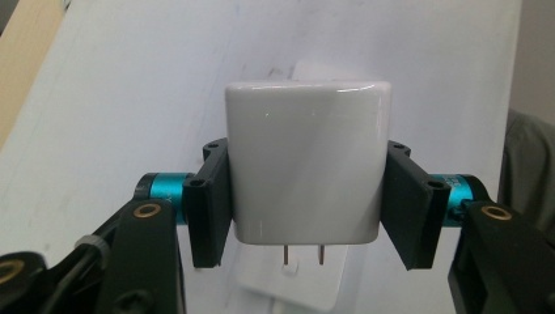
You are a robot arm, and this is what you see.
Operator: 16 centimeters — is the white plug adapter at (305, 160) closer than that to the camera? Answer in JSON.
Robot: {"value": true}
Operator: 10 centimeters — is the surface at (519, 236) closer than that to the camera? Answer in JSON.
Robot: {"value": true}
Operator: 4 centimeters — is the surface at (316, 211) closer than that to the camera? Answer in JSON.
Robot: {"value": false}
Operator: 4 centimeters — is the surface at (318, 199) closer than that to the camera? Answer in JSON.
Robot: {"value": false}
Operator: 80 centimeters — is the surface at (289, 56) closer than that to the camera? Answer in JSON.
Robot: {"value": true}
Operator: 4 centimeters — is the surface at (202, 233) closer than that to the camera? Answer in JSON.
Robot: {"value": false}
